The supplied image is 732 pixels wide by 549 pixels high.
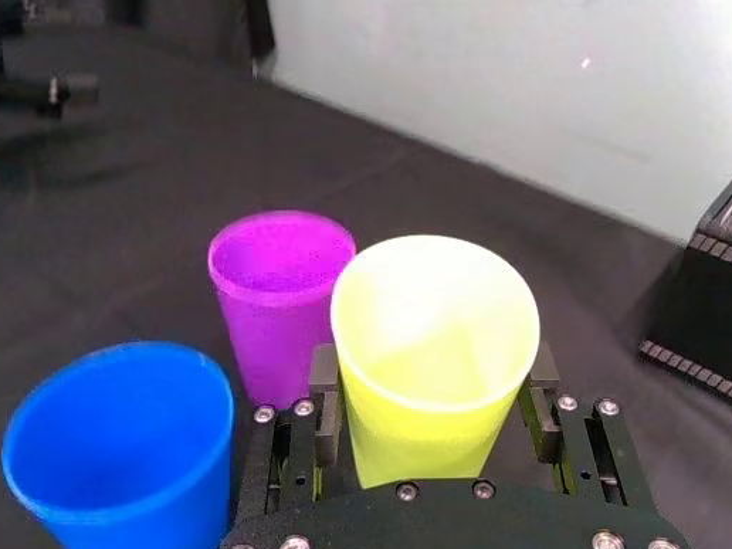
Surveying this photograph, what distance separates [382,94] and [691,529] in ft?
2.638

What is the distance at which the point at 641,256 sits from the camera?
404 mm

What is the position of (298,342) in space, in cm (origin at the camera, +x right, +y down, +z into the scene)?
(-2.8, 2.9, 24.1)

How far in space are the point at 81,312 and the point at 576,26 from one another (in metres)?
0.621

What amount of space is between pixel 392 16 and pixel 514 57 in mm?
217

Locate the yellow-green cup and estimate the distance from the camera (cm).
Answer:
[431,351], 20.2 cm

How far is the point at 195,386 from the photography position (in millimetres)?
201

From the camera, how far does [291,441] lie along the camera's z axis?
0.510 feet

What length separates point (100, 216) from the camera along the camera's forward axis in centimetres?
41.2

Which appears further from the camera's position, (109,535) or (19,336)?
(19,336)

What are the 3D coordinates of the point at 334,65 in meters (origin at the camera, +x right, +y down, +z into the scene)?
(-0.055, -0.364, 0.967)

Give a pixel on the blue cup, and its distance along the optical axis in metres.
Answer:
[121, 454], 0.214 metres

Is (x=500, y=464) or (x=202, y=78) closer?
(x=500, y=464)

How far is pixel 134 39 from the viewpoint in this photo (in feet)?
2.525

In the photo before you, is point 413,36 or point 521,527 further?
point 413,36

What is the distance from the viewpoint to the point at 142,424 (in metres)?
0.214

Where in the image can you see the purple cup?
[277,294]

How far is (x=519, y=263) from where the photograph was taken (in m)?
0.392

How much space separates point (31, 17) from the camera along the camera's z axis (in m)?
0.404

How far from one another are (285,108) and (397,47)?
33.7cm
